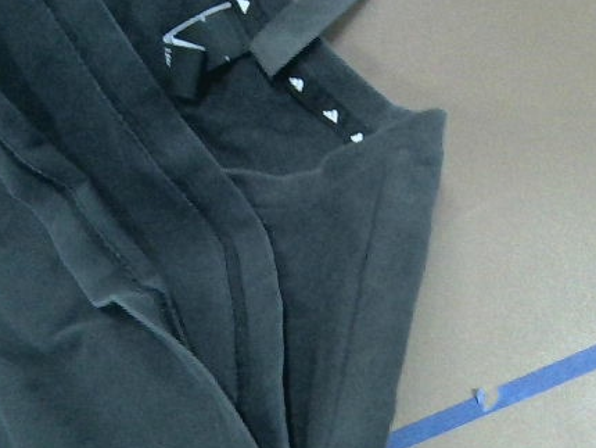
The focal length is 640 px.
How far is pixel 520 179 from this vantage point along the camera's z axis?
0.884 ft

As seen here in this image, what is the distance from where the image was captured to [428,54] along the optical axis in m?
0.26

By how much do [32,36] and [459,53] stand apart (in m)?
0.17

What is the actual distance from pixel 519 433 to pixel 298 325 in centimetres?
11.9

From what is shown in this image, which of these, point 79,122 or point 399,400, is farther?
point 399,400

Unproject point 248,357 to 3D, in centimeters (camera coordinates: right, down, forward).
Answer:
(-1.9, 5.1, 24.6)

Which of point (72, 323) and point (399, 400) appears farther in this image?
point (399, 400)

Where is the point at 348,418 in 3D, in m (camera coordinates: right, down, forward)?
(0.016, 0.060, 0.199)

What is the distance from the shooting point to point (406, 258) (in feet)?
0.75

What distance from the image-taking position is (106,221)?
0.847ft

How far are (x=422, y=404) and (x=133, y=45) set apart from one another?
0.661 ft

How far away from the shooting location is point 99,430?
0.26 meters

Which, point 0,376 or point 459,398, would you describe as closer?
point 0,376

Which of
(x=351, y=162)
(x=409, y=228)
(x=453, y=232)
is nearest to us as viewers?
(x=409, y=228)

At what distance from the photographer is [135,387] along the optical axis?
0.26 m

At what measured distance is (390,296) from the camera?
8.77 inches

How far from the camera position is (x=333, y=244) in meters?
0.25

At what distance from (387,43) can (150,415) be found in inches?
7.10

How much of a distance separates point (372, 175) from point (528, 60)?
0.08m

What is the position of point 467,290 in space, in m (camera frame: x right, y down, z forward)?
(0.072, 0.029, 0.279)

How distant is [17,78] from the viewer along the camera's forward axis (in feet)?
0.86

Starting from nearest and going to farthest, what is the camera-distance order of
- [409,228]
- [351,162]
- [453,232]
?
[409,228]
[351,162]
[453,232]

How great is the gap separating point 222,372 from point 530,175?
148 mm
